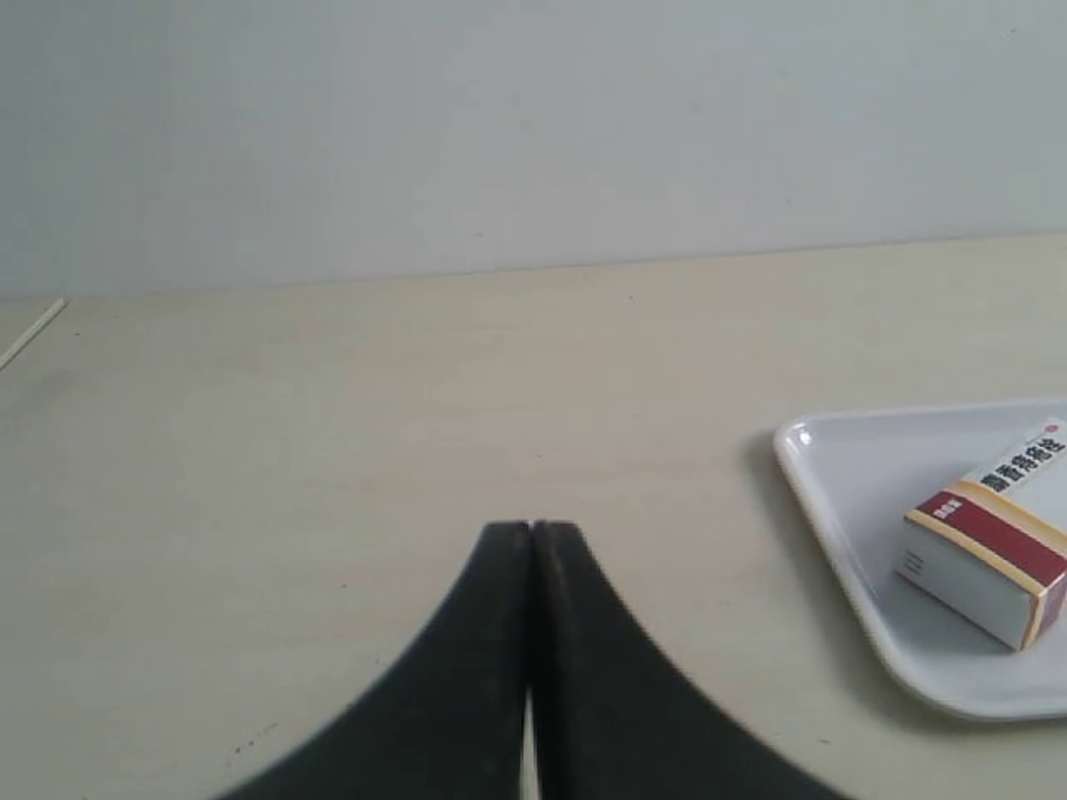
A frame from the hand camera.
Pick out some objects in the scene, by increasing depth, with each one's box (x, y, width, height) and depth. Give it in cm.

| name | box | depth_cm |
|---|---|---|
| red and white box | [897, 418, 170, 232] | 33.6 |
| white tray | [775, 400, 292, 322] | 43.2 |

